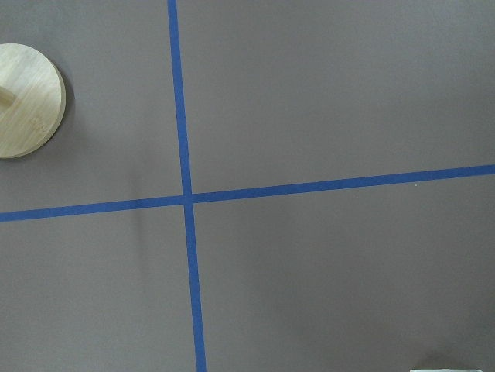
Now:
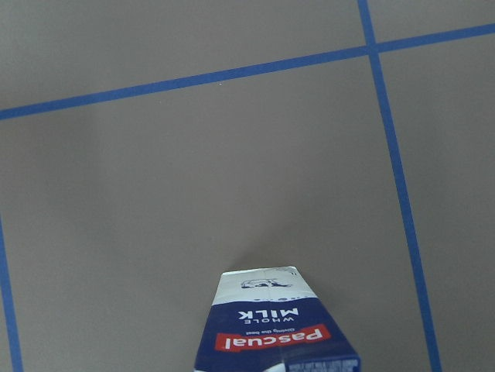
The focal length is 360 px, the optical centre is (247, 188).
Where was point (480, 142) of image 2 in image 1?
out of view
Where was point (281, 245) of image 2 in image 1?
[469, 347]
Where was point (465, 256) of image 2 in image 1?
out of view
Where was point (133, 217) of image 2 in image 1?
[325, 307]
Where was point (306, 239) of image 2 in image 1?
[493, 343]
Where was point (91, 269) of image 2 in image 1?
[282, 353]
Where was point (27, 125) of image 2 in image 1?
[229, 209]
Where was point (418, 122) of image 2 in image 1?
out of view
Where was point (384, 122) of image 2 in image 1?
out of view
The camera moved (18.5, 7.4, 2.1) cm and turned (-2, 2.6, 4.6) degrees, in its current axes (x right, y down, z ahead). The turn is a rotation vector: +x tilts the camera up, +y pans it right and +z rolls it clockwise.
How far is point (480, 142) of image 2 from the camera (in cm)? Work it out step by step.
Match in image 1: out of view, so can't triangulate
Depth ≈ 36.1 cm
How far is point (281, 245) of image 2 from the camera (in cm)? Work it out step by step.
Match in image 1: (469, 347)
Lens distortion: small
With the camera's turn undone = (469, 347) rotated by (2, -2.6, -4.6) degrees = (455, 311)
Disparity in x = 455 − 281 = 174 px
Pixels from centre = 455 − 247 = 208 px
Depth = (focal length × move right − pixels from centre × move ahead) ÷ disparity = (360 × 18.5 − 208 × 2.1) ÷ 174 = (6660 − 436.8) ÷ 174 = 6223.2 ÷ 174 = 35.8 cm
